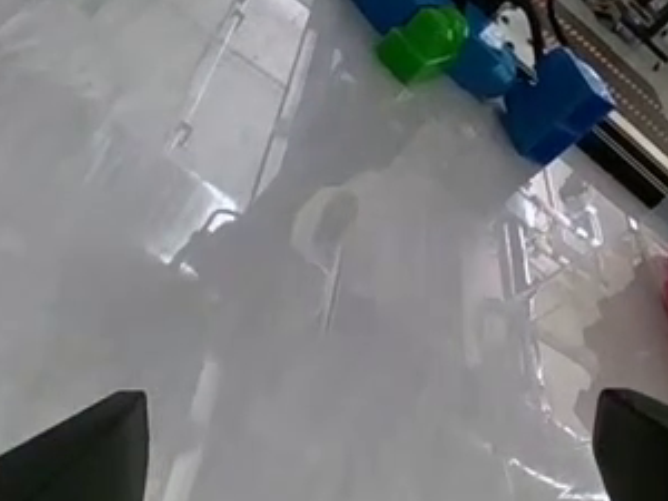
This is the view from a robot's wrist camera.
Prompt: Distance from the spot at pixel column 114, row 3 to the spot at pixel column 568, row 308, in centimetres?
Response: 29.0

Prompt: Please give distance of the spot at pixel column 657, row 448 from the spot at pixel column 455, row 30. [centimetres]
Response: 41.1

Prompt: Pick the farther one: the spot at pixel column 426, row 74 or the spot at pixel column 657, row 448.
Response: spot at pixel column 426, row 74

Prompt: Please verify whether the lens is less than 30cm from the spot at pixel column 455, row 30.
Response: no

